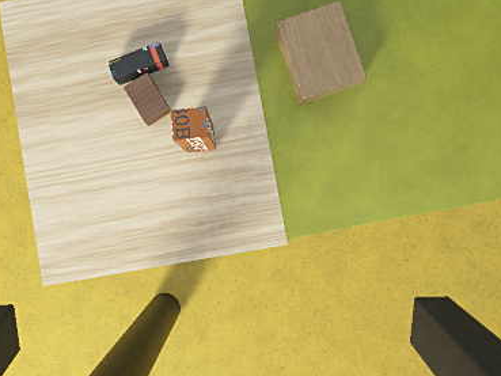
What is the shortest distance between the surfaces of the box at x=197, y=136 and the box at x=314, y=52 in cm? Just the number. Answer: 11.7
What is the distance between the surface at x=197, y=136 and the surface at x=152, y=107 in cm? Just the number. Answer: 13.3
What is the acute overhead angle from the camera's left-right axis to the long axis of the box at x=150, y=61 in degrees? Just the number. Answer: 21
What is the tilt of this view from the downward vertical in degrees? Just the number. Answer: 2
